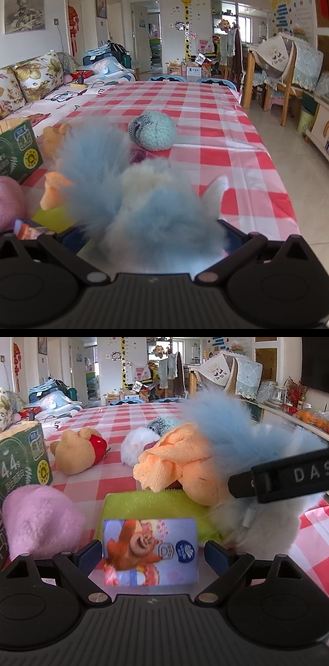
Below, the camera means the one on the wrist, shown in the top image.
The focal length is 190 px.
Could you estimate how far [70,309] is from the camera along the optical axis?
3.7 centimetres

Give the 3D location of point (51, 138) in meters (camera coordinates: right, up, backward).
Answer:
(-0.193, 0.047, -0.281)

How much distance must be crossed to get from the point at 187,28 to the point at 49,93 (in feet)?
10.86

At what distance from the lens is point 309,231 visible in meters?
0.66

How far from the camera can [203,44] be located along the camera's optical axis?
3294 mm

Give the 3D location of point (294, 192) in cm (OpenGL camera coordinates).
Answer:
(73.1, -14.1, -86.9)

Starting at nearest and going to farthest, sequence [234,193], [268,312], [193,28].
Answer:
[268,312] → [234,193] → [193,28]

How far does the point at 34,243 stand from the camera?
2.66 inches

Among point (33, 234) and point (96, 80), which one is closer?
point (33, 234)

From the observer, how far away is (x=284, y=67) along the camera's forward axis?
1300mm

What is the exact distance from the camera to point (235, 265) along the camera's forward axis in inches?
2.34

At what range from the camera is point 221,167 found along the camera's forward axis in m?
0.30

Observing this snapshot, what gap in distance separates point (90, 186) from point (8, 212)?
0.494 ft

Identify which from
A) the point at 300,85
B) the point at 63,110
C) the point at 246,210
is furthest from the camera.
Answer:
the point at 300,85

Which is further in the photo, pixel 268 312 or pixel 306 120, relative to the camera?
pixel 306 120

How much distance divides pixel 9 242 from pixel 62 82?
1782 mm

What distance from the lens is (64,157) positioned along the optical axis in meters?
0.12

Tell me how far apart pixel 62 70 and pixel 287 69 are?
2.02 m

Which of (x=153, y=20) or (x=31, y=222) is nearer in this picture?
(x=31, y=222)

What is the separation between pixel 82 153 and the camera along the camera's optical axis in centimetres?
11.5

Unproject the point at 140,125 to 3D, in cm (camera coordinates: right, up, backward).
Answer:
(-4.4, 7.1, -34.1)

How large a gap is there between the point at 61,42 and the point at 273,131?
2395 mm

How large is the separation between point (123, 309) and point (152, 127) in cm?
30.4
